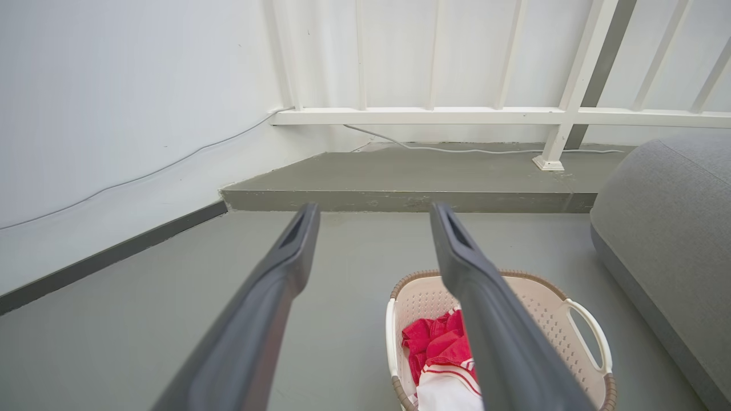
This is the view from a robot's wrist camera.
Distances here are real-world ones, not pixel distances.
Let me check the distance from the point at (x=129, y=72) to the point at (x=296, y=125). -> Approximately 43.2 centimeters
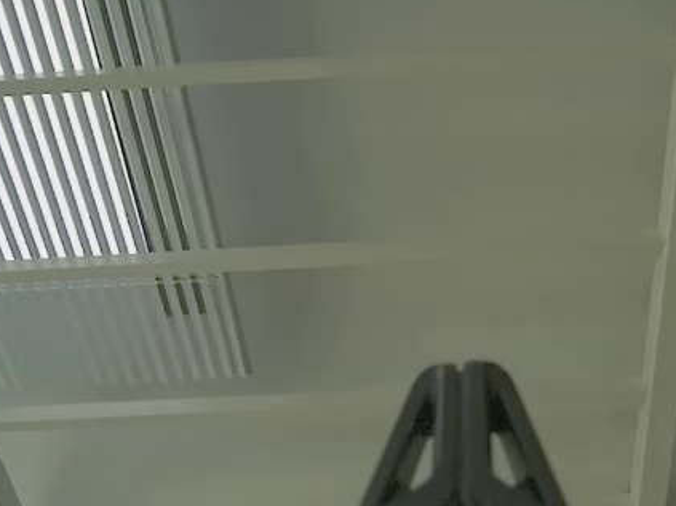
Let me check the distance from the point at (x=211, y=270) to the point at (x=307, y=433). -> Approximately 34.4 centimeters
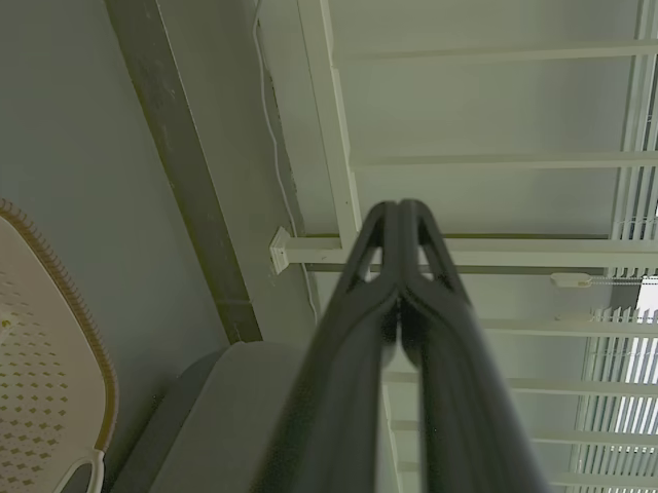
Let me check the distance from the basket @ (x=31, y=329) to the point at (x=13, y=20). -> Approximately 32.9 centimeters
